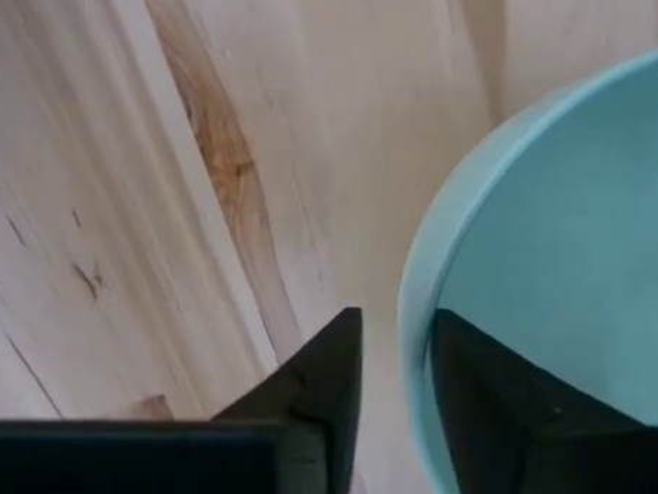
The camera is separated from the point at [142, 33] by 5.7 in.
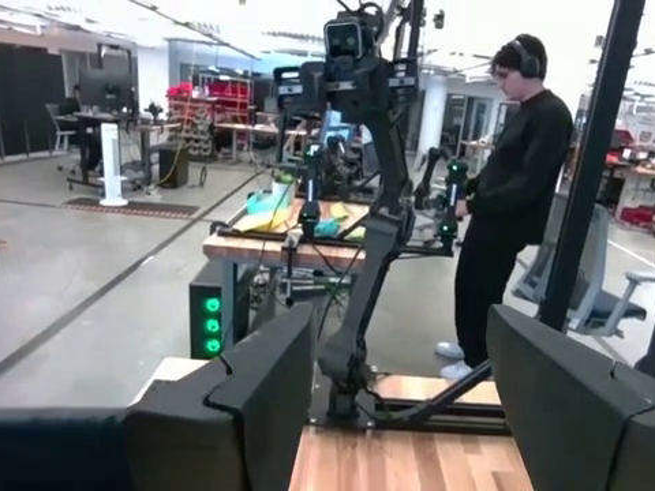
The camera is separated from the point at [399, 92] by 22.0 in.
